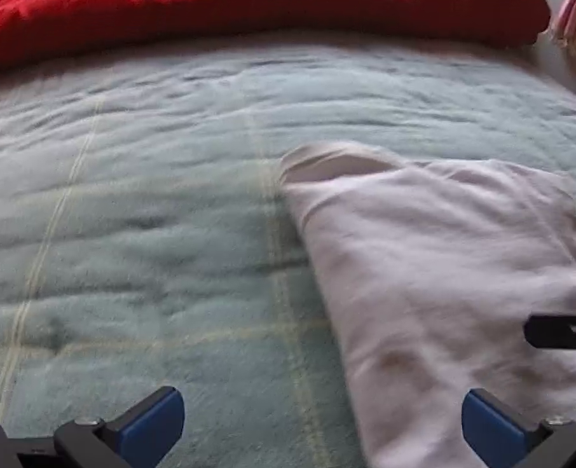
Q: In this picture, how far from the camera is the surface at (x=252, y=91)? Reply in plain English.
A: That's 53 centimeters.
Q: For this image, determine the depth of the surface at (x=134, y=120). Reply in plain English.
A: It's roughly 46 centimeters from the lens.
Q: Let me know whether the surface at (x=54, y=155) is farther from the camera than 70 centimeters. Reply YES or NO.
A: NO
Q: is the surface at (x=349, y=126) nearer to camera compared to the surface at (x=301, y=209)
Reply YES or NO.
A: NO
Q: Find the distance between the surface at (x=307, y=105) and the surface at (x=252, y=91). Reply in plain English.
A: About 8 centimeters, straight-line.
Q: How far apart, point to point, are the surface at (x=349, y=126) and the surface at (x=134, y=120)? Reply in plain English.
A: I'd say 22 centimeters.
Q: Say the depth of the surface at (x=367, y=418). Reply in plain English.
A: Somewhere near 19 centimeters.
